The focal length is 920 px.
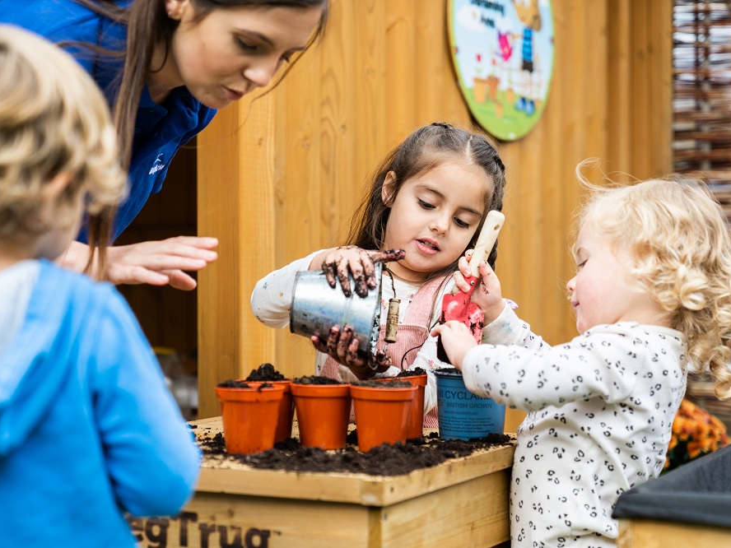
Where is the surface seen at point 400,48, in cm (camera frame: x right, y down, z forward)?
(12, -75, 306)

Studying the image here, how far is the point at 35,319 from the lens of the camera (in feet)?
2.84

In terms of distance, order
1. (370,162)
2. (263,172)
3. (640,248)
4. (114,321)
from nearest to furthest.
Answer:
(114,321)
(640,248)
(263,172)
(370,162)

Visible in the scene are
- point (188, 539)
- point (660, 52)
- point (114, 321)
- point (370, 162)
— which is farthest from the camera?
point (660, 52)

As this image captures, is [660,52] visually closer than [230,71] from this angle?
No

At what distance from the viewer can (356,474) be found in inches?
46.3

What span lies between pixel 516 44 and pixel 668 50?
1.45 metres

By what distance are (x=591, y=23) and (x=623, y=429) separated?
334cm

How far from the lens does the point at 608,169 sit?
462 cm

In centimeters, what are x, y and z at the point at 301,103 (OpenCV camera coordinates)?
(-18, -49, 265)

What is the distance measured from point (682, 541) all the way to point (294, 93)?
70.5 inches

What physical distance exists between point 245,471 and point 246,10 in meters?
0.70

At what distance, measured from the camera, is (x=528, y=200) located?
3.91 m

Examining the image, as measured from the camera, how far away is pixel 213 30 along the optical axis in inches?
57.0

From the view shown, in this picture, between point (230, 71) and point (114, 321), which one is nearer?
point (114, 321)

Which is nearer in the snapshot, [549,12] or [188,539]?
[188,539]

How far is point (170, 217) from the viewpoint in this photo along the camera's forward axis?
4.55m

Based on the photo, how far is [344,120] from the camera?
282cm

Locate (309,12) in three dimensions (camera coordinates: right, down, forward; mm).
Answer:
(-89, -415, 1454)

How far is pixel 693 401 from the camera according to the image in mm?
4639

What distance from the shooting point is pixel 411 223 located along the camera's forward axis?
198cm

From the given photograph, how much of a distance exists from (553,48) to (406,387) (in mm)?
2985

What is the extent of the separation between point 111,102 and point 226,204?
940 millimetres
